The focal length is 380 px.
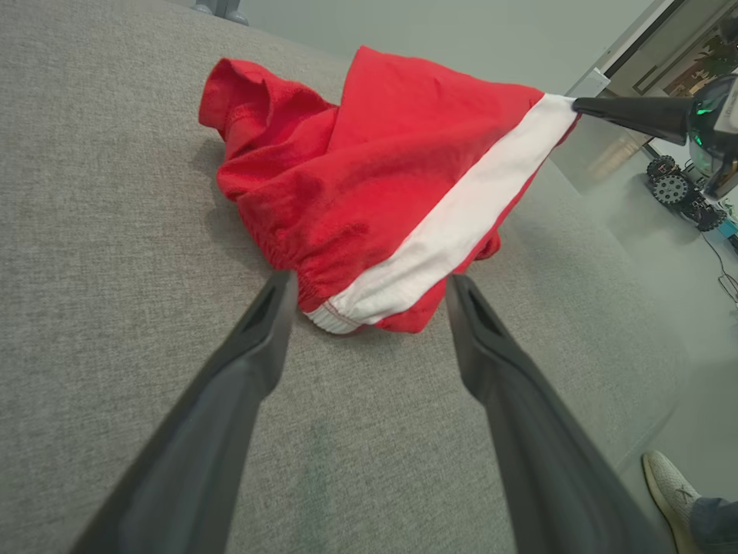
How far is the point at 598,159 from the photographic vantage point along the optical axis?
2.334 metres

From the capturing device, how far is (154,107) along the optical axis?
19.9cm

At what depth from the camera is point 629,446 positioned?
29.7 centimetres

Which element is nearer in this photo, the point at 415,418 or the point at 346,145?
the point at 346,145

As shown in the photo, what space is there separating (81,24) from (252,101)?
0.495ft

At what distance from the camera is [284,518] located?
13.9 centimetres

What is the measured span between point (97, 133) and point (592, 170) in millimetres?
2488

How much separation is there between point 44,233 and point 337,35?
701mm

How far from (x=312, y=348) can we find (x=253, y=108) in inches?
4.45

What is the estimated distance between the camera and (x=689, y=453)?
0.993 metres

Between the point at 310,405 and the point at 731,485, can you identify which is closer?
the point at 310,405

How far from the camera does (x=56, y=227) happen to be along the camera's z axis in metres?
0.140

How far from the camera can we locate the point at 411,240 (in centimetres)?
17.4

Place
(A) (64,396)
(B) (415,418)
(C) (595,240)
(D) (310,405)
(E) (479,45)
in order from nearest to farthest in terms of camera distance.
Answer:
(A) (64,396)
(D) (310,405)
(B) (415,418)
(C) (595,240)
(E) (479,45)

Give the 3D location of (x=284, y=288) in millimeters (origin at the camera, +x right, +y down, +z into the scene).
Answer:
(-21, 3, 94)

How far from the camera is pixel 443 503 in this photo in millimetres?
180

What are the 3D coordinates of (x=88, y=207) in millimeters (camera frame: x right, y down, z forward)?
(-118, -29, 150)
